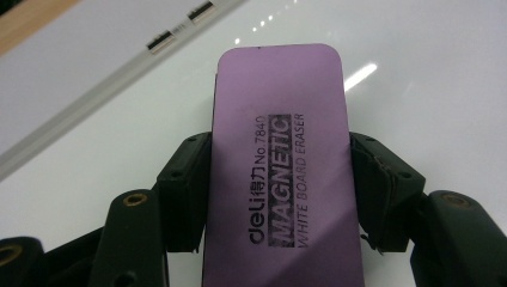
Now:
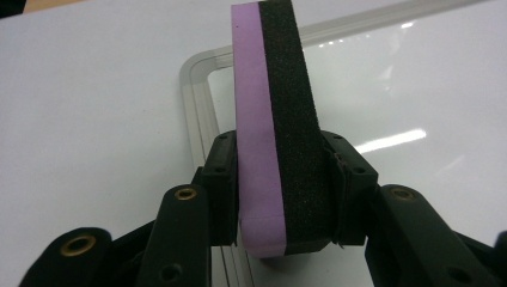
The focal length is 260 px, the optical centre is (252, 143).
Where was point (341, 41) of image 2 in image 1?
[32, 164]
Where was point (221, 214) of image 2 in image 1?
on the gripper
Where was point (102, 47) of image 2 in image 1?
out of view
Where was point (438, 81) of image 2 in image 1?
[109, 186]
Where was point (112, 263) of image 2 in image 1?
on the gripper
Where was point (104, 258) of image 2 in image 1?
on the gripper
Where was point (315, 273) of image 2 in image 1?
out of view
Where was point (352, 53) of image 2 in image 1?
[39, 177]
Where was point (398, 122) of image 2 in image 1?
hidden
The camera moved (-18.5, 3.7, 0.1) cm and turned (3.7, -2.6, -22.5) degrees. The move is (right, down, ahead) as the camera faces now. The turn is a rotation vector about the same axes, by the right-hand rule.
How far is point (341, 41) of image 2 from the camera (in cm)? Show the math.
Match in image 1: (32, 164)
Lens distortion: small
Without the rotation = (32, 164) rotated by (-3.7, 2.6, 22.5) degrees = (57, 99)
Parallax in x = 57 - 341 = -284 px
Pixels from centre = 57 - 252 = -195 px
Depth = (focal length * move right - pixels from centre * move ahead) / parallax = (260 * (-18.5) - (-195) * 0.1) / (-284) = (-4810 - (-19.5)) / (-284) = -4790.5 / (-284) = 16.9 cm
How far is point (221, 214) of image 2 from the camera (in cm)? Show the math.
Match in image 1: it moves with the camera, so can't triangulate
Depth ~ 7.7 cm
